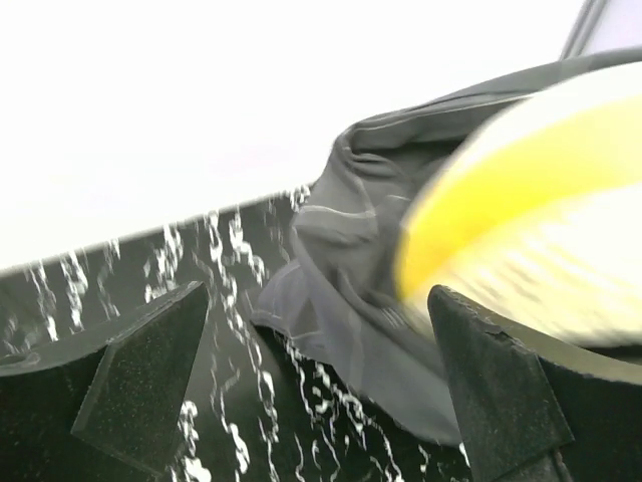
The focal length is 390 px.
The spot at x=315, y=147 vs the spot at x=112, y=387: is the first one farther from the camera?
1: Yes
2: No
1
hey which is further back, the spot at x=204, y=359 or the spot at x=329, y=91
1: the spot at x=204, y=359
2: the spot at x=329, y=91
2
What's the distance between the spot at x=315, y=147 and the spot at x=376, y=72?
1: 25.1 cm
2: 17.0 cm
2
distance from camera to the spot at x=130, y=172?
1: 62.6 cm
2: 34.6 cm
1
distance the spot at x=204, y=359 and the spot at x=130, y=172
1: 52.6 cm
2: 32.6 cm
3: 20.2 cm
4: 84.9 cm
2
